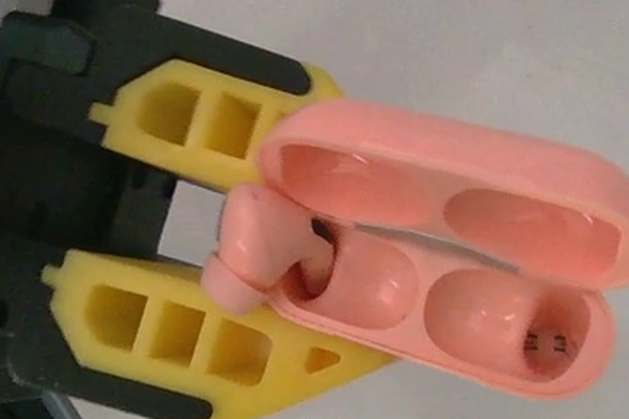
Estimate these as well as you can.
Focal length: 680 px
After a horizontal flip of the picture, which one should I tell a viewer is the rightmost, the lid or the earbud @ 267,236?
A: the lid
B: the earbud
B
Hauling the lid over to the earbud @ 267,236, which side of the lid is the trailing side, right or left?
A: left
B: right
B
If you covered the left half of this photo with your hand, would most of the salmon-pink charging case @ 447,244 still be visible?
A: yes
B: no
A
